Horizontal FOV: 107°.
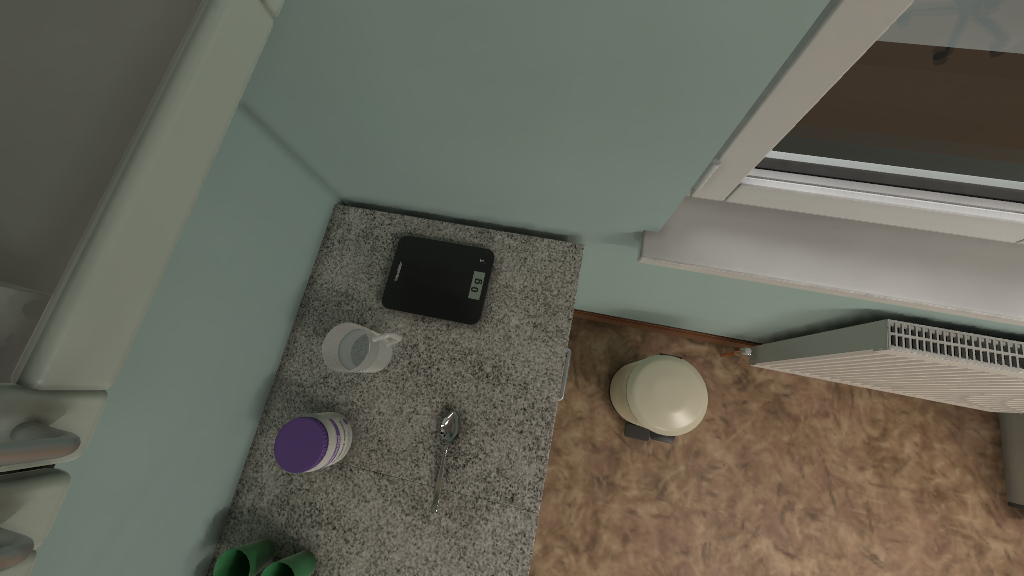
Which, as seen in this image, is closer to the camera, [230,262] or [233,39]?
[233,39]

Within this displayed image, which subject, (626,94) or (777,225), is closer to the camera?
(626,94)

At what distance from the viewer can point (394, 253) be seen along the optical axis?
861 millimetres

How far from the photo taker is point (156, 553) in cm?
61.6

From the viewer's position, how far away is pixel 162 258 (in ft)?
0.821

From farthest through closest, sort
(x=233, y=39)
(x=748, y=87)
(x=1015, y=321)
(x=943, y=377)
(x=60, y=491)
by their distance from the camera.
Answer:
(x=943, y=377)
(x=1015, y=321)
(x=748, y=87)
(x=233, y=39)
(x=60, y=491)

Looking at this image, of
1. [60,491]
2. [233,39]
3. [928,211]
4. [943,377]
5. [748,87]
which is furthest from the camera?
[943,377]

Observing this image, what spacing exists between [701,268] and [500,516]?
60.1cm

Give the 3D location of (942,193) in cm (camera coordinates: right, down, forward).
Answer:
(70.9, -15.6, 62.9)

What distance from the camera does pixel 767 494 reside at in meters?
1.432

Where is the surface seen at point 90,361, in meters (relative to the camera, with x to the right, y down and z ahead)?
(-0.244, 0.043, 0.221)

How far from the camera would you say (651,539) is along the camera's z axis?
4.668 ft

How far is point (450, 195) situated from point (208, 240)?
0.415m

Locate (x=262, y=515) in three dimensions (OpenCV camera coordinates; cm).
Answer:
(-48.3, 44.1, 74.0)

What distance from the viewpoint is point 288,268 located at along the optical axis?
0.795 m

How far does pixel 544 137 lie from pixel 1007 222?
75.8cm

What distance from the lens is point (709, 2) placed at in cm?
32.5

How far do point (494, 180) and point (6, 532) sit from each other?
631 mm

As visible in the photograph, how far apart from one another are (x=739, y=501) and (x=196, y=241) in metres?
1.807

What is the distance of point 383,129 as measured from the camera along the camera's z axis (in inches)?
23.88

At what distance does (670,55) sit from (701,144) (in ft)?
0.489

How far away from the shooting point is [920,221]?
65.4 centimetres

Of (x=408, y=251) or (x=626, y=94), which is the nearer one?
(x=626, y=94)
